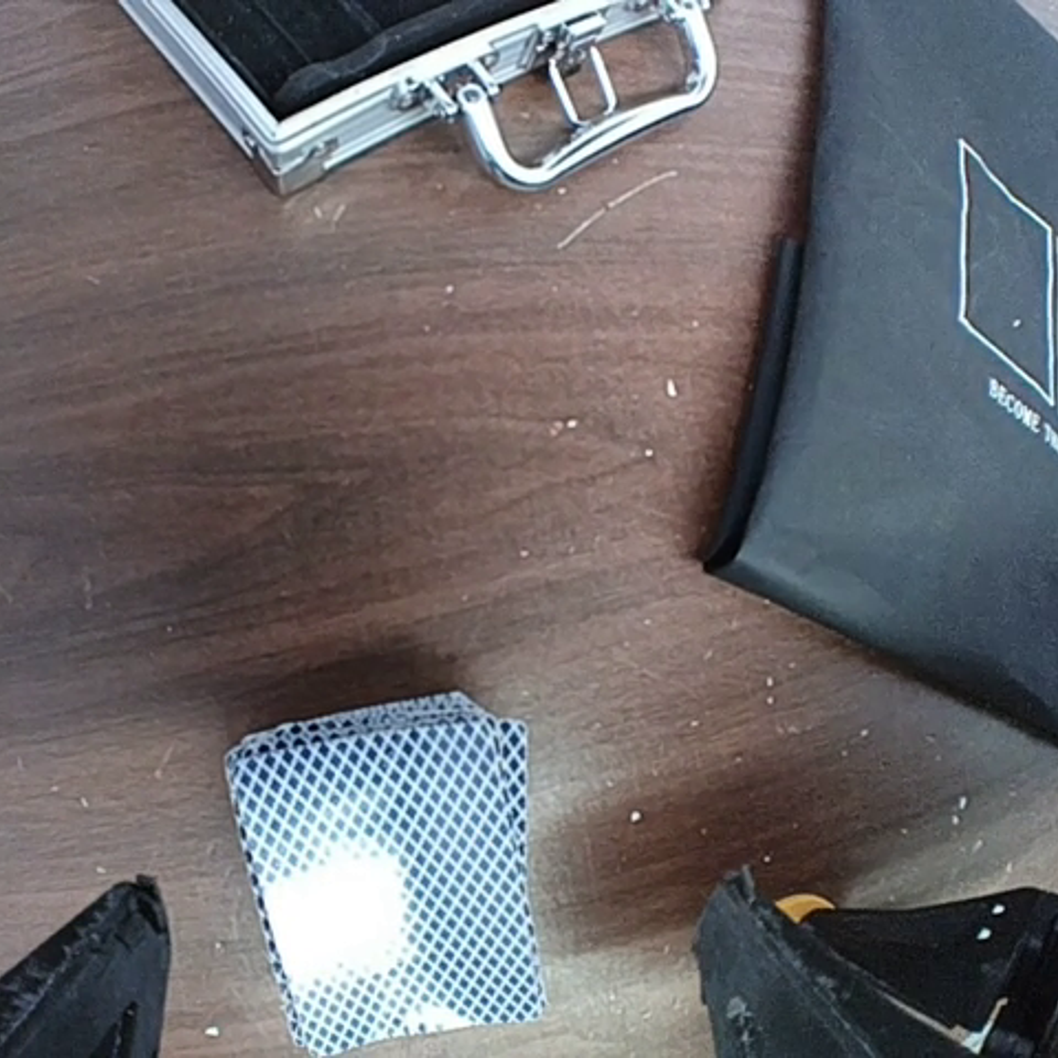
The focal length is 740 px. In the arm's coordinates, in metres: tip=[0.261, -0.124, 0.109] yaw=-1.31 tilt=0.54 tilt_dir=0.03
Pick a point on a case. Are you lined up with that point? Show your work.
Case: at (309, 93)
Going straight down, the gripper lands at: (395, 807)
Gap right in the image ≈ -0.024 m
Gap up in the image ≈ 0.175 m
Image right, in the arm's axes = (cos(yaw), sin(yaw)) = (cos(-1.31), sin(-1.31)) = (0.258, -0.966)
Image up, in the arm's axes = (-sin(yaw), cos(yaw)) = (0.966, 0.258)
Move = gap right × image right + gap up × image up = -0.024 × (0.258, -0.966) + 0.175 × (0.966, 0.258) = (0.163, 0.068) m
Target = tip + move = (0.261, -0.124) + (0.163, 0.068) = (0.424, -0.056) m
Length of the move = √(0.163² + 0.068²) = 0.177 m
Lined up (within 0.02 m)? 0.177 ≥ 0.02, so no
